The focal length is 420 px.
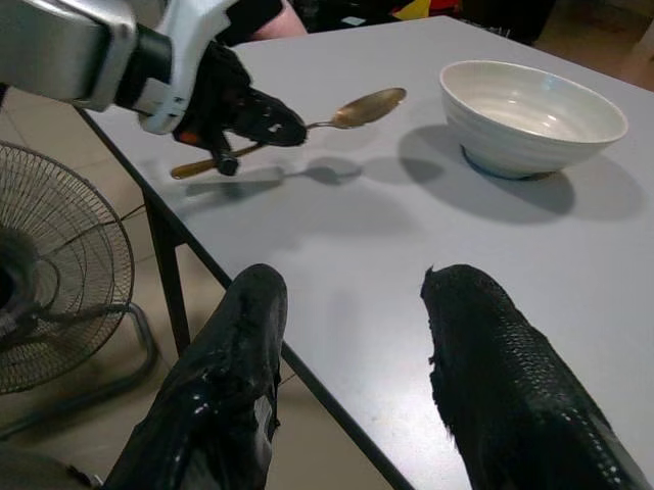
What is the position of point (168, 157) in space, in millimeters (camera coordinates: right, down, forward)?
(-130, -68, 339)

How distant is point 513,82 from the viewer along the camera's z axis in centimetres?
39.3

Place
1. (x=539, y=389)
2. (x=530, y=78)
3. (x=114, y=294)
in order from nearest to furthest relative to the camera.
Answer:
(x=539, y=389), (x=530, y=78), (x=114, y=294)

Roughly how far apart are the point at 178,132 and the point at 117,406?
29.27 inches

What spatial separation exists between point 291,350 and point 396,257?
10.1cm

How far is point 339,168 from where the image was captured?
35.4 cm

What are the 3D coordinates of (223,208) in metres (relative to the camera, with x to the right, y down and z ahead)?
(-0.075, -0.023, 0.300)

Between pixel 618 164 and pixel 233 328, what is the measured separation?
45.2 cm

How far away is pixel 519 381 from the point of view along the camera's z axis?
60mm

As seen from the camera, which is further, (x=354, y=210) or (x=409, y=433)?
(x=354, y=210)

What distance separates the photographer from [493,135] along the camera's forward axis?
316mm

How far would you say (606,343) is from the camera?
24.0 cm

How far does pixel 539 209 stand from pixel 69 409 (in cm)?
87.8

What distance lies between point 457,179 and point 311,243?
0.500 ft

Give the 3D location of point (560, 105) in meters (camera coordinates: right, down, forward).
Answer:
(0.212, -0.123, 0.376)

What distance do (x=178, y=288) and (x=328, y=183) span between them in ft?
1.323

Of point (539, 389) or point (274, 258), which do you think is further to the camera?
point (274, 258)

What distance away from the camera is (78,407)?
798 millimetres

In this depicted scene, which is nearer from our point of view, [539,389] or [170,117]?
[539,389]

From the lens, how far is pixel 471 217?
31.9 centimetres

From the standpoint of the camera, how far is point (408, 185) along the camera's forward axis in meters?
0.345

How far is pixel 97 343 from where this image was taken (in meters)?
0.855

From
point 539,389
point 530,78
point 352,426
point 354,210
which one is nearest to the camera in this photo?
point 539,389
